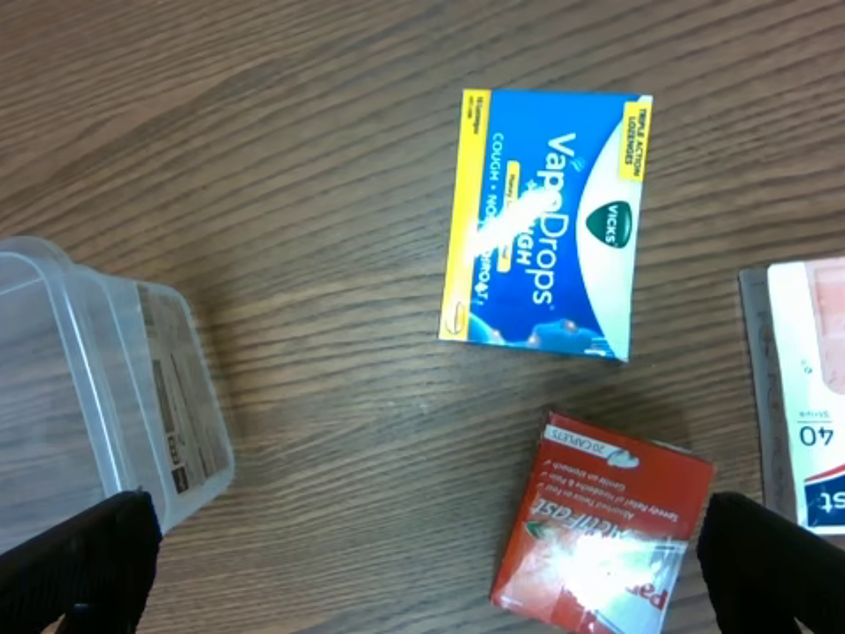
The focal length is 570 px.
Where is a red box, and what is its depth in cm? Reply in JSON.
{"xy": [615, 493], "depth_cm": 23.4}
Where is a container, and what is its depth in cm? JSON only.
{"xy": [41, 404], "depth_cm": 31.2}
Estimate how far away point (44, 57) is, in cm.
31.6
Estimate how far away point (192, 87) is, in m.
0.301
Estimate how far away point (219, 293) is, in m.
0.297
